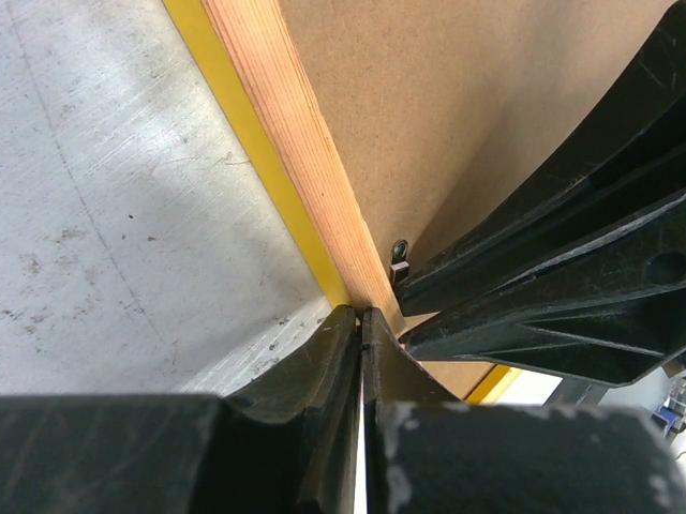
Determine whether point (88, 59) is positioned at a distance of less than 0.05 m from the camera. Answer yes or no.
no

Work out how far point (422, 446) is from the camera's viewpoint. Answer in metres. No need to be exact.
roughly 0.03 m

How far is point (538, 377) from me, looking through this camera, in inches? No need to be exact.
roughly 13 in

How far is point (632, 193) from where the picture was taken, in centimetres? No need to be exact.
roughly 13 cm

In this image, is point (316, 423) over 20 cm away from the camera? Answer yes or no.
no

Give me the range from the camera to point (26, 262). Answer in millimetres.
roughly 103 mm

